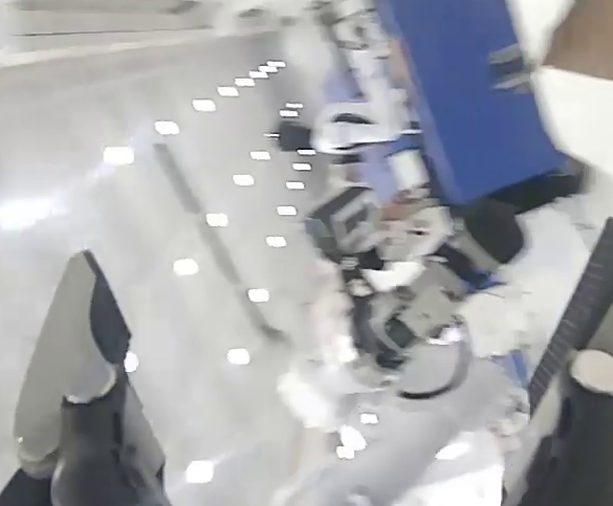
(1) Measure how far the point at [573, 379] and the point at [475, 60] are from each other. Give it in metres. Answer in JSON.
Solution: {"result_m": 1.39}
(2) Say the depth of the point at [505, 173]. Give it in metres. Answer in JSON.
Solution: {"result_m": 1.40}
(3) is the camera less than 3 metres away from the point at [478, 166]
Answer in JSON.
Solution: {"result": true}
